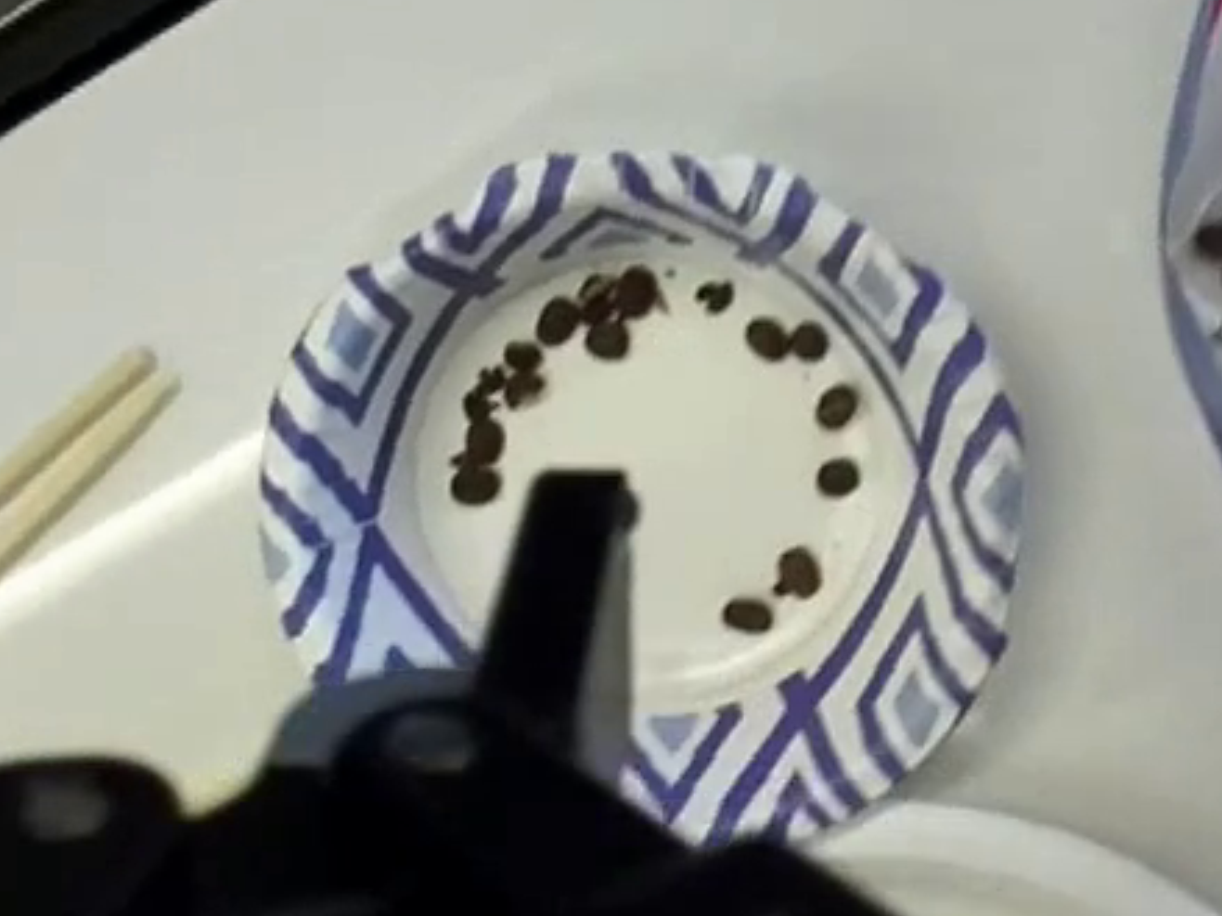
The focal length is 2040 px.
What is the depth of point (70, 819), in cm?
10.5
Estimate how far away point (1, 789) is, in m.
0.107
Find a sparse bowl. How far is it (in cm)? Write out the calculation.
Location: (719, 446)
Edge pixels: (310, 320), (1005, 613)
Span in pixels = √((1005 - 310)² + (613 - 320)²) = 754 px
Physical span ≈ 14.5 cm
Depth = focal length · physical span / span in pixels = 2040 · 14.5 / 754 = 39.2 cm
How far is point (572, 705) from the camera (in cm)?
12.6
